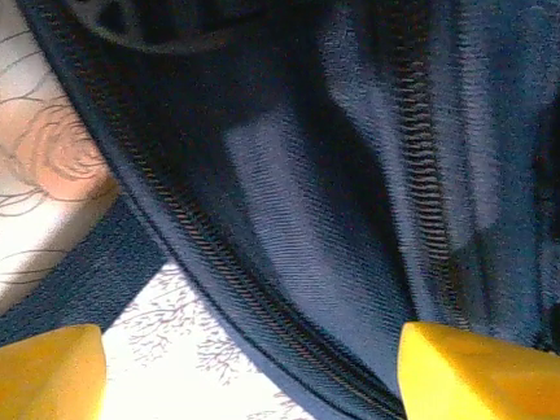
Starting from the centre of the picture, which direction leads toward the dark strap near (74, 292), right or left?
left
Which side of the frame should the arm head for if it wants to touch the dark strap near (74, 292): left or right?
left
